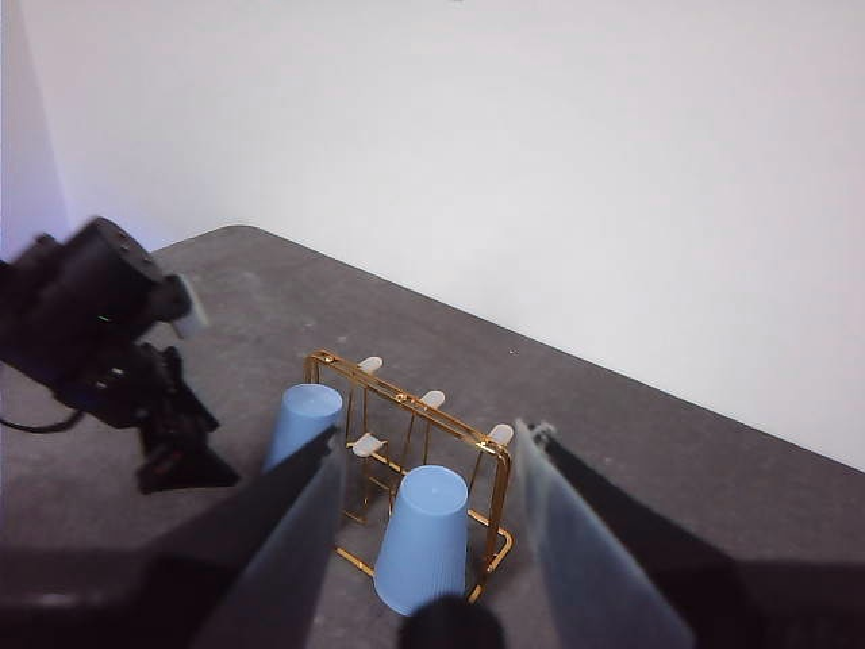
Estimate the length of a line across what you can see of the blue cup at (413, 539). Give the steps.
Real size: about 6.8 cm
Edges: (384, 538), (465, 542)
Size in pixels = sqrt((465 - 384)^2 + (542 - 538)^2) = 81 px
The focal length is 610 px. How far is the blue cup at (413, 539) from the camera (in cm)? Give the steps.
Depth = focal length * real size / size in pixels = 610 * 6.8 / 81 = 51.2 cm
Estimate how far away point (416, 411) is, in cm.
53.9
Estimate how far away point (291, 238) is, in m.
1.14
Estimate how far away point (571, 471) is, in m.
0.11
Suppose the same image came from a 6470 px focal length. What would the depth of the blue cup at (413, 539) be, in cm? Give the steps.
Depth = focal length * real size / size in pixels = 6470 * 6.8 / 81 = 543.2 cm
